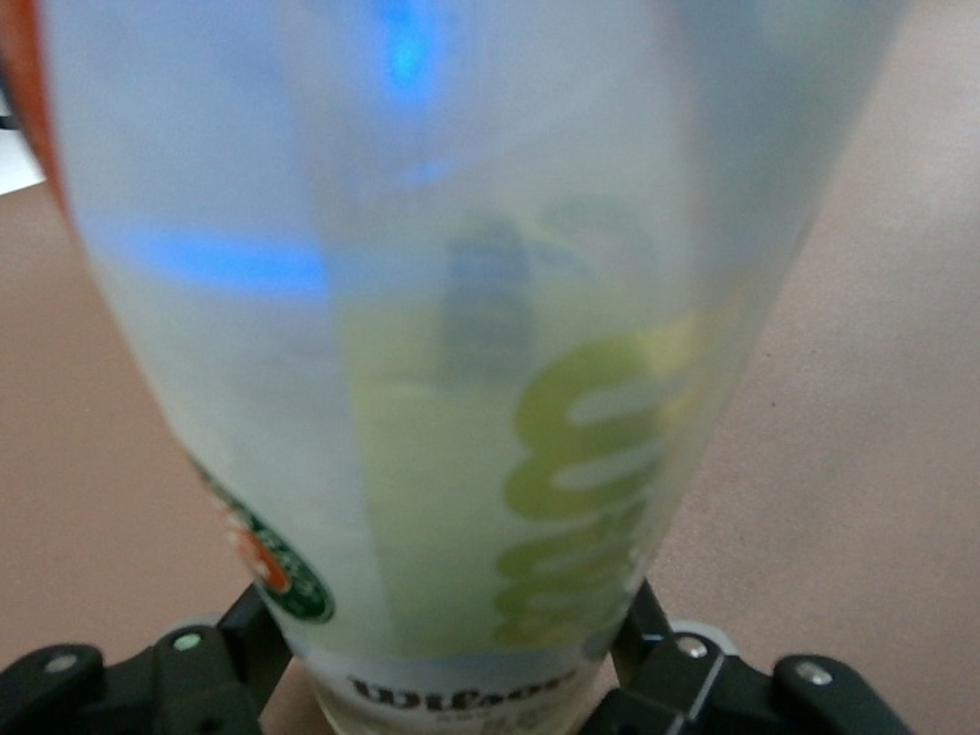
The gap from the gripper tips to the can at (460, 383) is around 121 millimeters.
